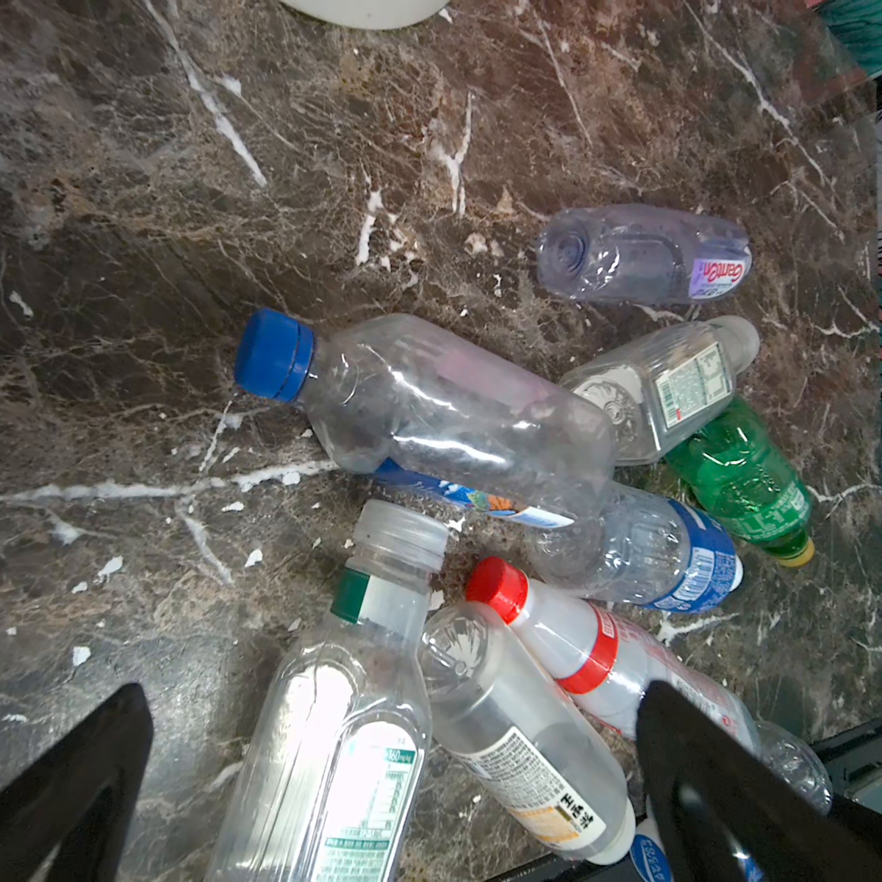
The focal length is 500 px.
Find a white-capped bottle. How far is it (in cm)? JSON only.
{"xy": [508, 724], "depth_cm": 21.3}
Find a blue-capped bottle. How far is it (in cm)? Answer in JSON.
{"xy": [425, 414], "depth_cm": 19.0}
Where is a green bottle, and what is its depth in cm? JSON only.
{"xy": [729, 464], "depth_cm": 32.4}
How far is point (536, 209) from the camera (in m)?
0.313
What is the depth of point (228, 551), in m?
0.212
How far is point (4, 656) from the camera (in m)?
0.173
